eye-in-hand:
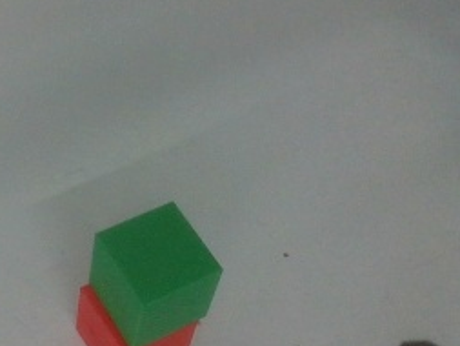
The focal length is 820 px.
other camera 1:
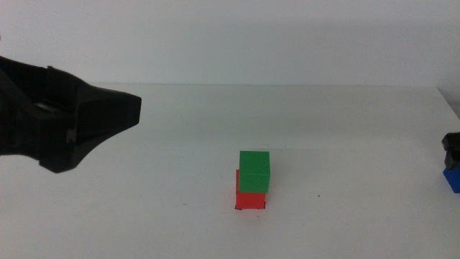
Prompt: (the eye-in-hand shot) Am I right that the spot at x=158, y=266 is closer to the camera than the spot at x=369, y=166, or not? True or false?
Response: True.

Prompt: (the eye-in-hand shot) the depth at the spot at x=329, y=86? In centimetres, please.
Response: 68.8

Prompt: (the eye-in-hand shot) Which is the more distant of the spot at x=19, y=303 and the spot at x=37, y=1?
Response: spot at x=37, y=1

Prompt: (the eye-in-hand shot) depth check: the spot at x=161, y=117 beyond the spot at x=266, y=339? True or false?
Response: True.

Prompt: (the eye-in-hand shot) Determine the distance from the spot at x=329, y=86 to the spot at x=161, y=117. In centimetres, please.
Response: 14.3

